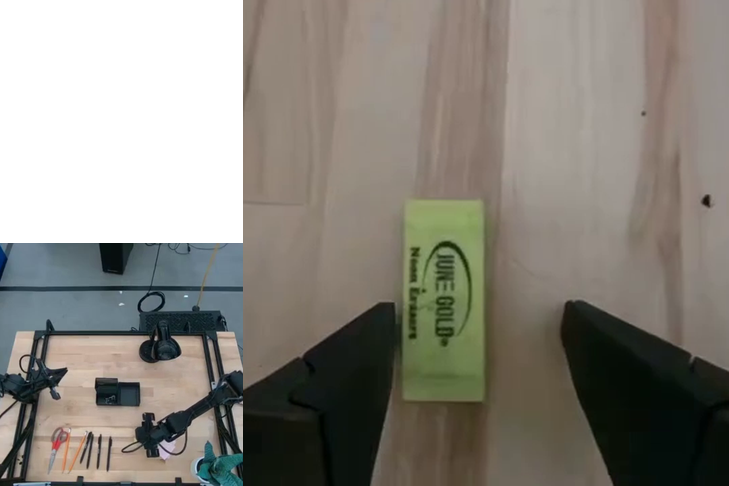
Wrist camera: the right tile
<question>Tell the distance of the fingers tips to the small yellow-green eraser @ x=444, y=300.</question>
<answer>Close to 1.2 cm.</answer>
